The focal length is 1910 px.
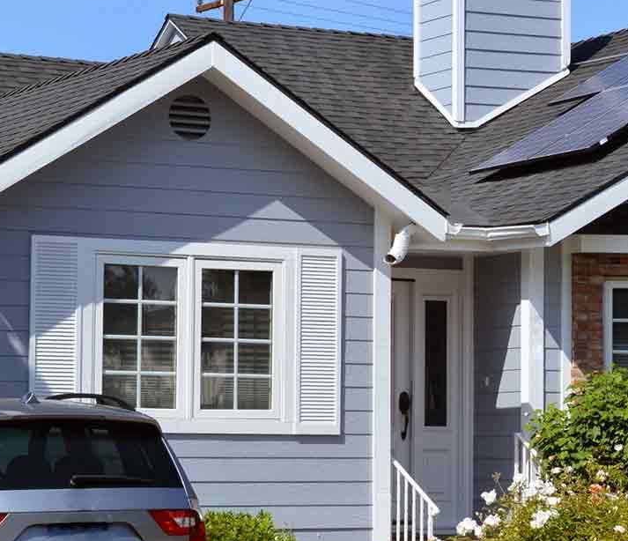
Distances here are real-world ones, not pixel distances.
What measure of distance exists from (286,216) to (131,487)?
18.0ft

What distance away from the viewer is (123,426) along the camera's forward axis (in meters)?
10.8

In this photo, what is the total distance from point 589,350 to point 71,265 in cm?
502

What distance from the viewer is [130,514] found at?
10.5 m

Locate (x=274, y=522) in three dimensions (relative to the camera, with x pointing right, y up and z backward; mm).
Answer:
(-326, -2067, -15603)

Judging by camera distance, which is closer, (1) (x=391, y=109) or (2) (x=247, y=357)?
(2) (x=247, y=357)

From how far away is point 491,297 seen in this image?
58.2ft

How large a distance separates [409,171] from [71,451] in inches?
358

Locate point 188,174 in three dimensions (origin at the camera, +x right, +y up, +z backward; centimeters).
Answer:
(-102, 78, -1542)

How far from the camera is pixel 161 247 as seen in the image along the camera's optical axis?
50.2 feet

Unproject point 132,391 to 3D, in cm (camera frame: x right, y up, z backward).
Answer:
(-145, -97, -1522)

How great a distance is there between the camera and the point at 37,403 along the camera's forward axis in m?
11.1

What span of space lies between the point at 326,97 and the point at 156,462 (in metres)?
10.1

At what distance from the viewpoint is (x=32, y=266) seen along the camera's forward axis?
1477 cm

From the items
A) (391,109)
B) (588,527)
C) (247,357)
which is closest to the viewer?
(588,527)

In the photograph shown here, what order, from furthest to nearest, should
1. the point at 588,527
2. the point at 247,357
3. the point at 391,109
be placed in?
the point at 391,109 → the point at 247,357 → the point at 588,527

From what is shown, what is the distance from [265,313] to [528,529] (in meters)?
5.14

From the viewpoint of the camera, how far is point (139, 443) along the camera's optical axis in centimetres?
1084

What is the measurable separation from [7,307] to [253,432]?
2288mm

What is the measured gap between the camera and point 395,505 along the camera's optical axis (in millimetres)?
17097

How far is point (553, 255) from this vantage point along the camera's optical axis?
56.4 feet

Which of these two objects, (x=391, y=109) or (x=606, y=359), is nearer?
(x=606, y=359)

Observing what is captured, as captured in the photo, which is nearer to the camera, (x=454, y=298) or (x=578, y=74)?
(x=454, y=298)
